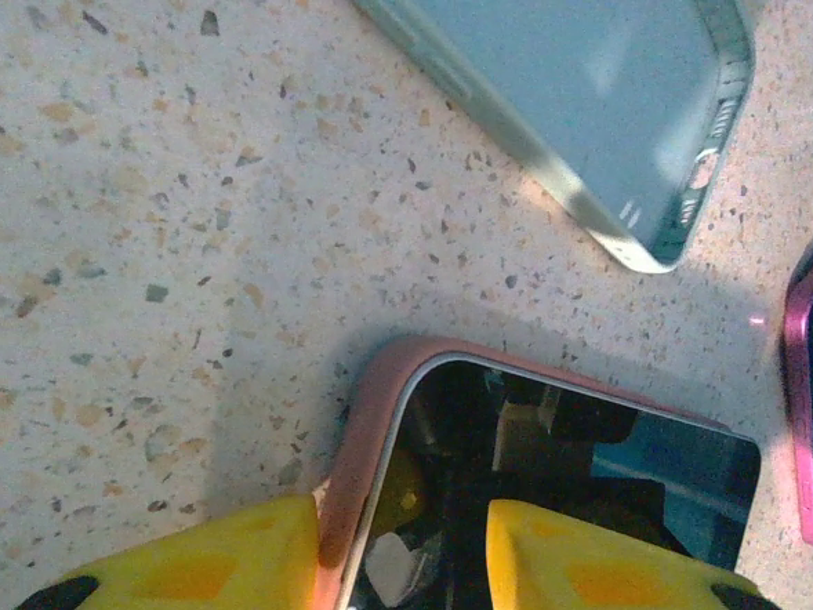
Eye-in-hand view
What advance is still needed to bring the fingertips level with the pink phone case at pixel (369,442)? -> 0.5 cm
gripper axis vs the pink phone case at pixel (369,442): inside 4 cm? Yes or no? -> yes
